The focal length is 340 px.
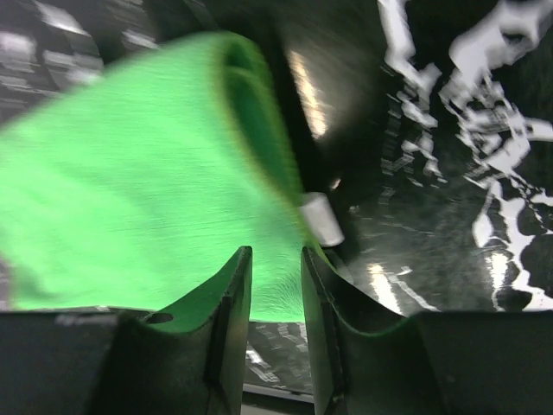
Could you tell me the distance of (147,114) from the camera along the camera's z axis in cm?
14.6

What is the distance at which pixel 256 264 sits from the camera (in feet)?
0.556

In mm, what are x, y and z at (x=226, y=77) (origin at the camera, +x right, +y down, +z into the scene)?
(-19, -48, 121)

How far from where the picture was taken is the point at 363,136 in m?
0.129

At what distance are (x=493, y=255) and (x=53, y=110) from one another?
0.706ft

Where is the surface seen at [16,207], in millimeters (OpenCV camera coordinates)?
(-182, -2, 232)

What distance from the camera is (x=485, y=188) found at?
0.123m

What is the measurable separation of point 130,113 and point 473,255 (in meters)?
0.160

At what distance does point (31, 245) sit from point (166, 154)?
0.182 metres

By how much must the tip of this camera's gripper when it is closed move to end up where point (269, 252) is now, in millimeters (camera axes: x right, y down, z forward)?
(-3, 1, 13)

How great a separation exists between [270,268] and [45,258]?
0.202 meters

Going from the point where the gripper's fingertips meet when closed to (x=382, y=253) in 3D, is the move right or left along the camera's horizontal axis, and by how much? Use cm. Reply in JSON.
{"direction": "right", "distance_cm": 5.0}

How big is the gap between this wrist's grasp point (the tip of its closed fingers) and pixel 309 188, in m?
0.033

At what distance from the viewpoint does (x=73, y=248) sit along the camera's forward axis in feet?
0.778

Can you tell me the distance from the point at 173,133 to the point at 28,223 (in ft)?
0.556

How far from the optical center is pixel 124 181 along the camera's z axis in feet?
0.580

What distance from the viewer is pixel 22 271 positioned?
11.38 inches

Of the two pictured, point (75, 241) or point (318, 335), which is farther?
point (75, 241)

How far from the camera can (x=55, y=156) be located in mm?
185

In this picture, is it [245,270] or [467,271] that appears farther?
[467,271]

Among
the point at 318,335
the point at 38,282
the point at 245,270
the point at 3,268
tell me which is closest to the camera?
the point at 318,335

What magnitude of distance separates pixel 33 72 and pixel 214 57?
128 millimetres

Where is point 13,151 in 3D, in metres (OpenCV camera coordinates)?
(-0.156, -0.035, 0.195)

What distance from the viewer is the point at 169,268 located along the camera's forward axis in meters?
0.209

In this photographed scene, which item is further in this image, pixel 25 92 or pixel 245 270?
pixel 25 92

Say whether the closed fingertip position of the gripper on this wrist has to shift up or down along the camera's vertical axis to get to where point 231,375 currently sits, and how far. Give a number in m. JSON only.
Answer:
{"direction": "down", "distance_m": 0.024}

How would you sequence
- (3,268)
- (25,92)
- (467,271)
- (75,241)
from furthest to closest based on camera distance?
(3,268)
(75,241)
(25,92)
(467,271)
